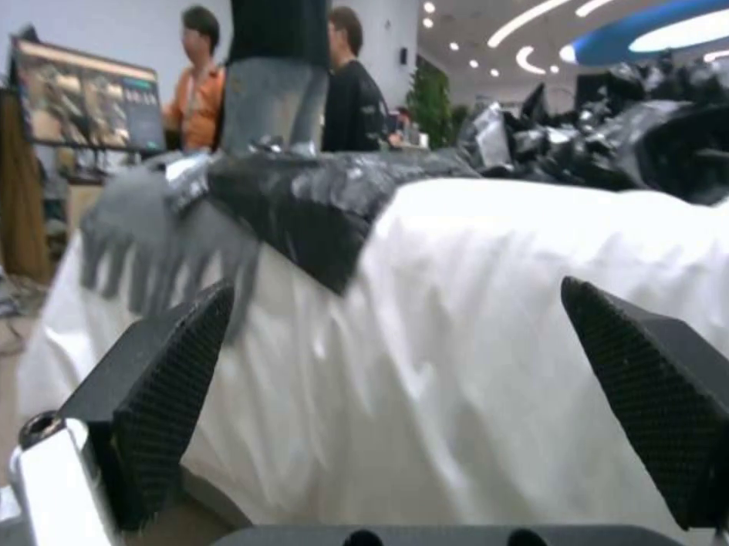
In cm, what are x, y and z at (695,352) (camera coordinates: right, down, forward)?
(7.3, 1.3, 8.2)

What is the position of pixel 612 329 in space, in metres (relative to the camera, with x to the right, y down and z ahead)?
(0.066, 0.011, 0.099)

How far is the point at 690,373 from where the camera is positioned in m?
0.08

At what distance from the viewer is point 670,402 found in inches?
3.16

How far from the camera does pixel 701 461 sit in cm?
7.3

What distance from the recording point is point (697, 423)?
74 millimetres

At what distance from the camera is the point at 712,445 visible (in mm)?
71

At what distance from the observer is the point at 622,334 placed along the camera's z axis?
0.10 m

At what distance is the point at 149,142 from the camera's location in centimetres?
178.0

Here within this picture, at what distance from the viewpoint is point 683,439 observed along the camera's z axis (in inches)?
3.04

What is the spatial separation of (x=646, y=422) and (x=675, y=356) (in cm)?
1.5

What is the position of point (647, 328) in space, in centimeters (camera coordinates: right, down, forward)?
(6.7, 1.0, 8.8)

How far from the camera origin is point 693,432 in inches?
2.94
